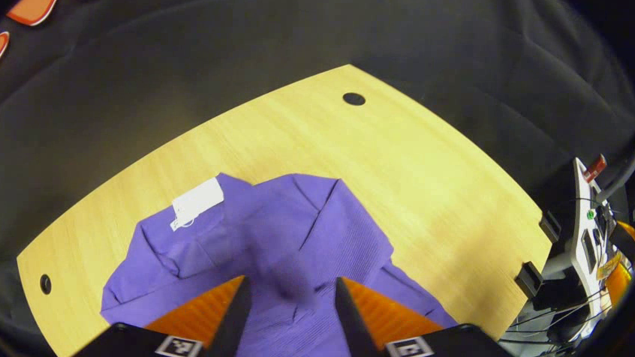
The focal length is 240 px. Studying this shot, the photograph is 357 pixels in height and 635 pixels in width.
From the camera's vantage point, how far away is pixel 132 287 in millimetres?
255

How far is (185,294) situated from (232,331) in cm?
25.3

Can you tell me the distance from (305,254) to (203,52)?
38.1 centimetres

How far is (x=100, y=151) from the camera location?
0.294 meters

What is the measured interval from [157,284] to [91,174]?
285 mm

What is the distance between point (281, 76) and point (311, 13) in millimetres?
181

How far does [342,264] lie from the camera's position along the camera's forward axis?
0.308 m

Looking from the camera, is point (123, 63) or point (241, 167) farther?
point (241, 167)

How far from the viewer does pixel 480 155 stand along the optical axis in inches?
18.85

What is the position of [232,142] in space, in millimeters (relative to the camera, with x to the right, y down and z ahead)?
(-166, -83, 445)

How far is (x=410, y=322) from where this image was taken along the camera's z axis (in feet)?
0.279

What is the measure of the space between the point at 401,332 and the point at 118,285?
41.2 cm

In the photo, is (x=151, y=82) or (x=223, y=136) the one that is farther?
(x=223, y=136)

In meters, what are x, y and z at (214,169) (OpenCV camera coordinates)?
(-0.187, -0.021, 0.408)

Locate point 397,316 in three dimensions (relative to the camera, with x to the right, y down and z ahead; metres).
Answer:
(0.040, 0.073, 0.092)

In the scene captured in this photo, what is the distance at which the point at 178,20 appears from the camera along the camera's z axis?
0.207 m

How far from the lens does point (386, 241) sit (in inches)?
12.43

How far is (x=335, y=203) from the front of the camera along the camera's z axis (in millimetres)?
366

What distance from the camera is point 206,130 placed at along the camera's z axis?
1.502 feet

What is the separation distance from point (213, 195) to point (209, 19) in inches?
12.49

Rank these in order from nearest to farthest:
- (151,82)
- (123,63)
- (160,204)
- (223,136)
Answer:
(123,63) → (151,82) → (160,204) → (223,136)

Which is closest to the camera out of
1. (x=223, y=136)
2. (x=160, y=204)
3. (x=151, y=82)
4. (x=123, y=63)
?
(x=123, y=63)

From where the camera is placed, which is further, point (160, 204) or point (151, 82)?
point (160, 204)
